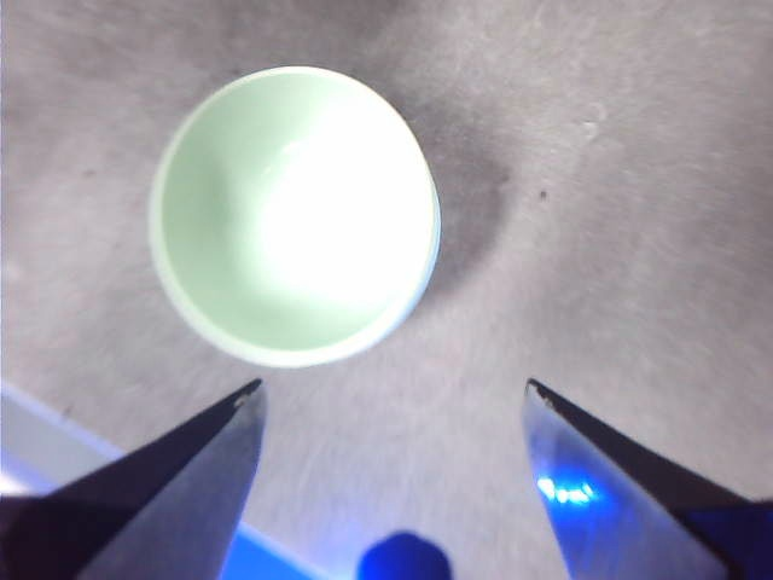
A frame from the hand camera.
- Compute the distance along the gripper's forward axis from the finger tips to the top green bowl located at (292,216).
- 8.4 in
- How far to the side of the end effector does the top green bowl located at (292,216) lie?
- 2.5 in left
